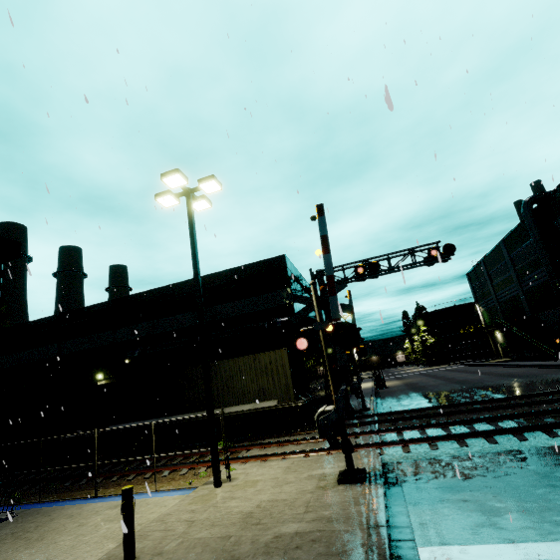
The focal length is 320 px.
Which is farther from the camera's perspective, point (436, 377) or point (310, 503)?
point (436, 377)

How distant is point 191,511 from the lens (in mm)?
7433

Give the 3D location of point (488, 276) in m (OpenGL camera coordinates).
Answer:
(30.91, 0.33, -47.50)

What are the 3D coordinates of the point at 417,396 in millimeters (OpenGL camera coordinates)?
(10473, -8976, -24204)

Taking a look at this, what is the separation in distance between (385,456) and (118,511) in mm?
7855

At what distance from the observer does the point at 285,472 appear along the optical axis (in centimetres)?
928

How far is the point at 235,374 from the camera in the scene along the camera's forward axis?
1657 cm

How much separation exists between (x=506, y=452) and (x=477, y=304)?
2089 inches

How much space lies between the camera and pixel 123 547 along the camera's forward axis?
5567mm

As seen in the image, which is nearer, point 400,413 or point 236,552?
point 236,552

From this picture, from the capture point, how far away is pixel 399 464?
9.14 metres

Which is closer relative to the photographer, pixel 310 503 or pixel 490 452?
pixel 310 503

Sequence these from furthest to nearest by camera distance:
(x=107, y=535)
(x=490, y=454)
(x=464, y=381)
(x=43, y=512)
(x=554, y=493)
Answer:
(x=464, y=381) → (x=43, y=512) → (x=490, y=454) → (x=107, y=535) → (x=554, y=493)

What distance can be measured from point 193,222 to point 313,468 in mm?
8910

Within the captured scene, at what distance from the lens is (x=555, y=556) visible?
4293 mm

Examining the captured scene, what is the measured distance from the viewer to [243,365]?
16.6 metres

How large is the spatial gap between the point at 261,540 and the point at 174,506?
3.62 meters

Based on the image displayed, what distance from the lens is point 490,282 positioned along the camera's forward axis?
47220 millimetres

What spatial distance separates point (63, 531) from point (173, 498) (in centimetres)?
267

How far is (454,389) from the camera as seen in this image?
2455 centimetres

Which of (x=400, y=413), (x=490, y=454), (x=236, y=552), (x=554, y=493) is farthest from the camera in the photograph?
(x=400, y=413)

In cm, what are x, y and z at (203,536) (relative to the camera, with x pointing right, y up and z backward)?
(-148, -501, -603)

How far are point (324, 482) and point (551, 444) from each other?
20.5 ft
